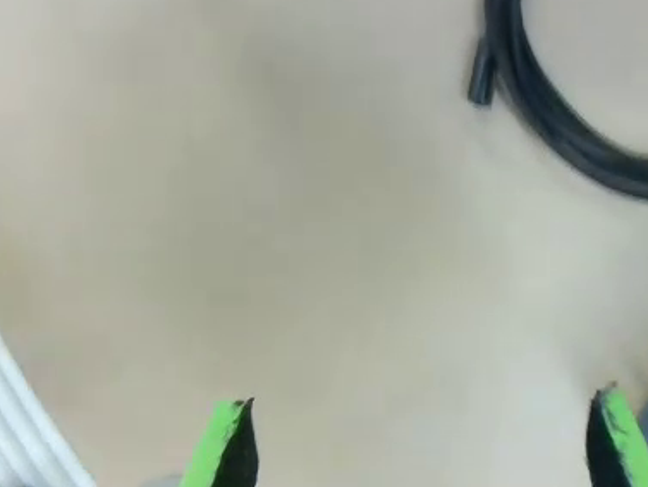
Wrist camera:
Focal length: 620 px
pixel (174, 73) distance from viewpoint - 31.6 cm
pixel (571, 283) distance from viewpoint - 29.4 cm
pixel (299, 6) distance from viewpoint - 30.4 cm
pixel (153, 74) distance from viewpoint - 31.7 cm
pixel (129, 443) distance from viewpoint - 33.6 cm
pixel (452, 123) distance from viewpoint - 29.7 cm
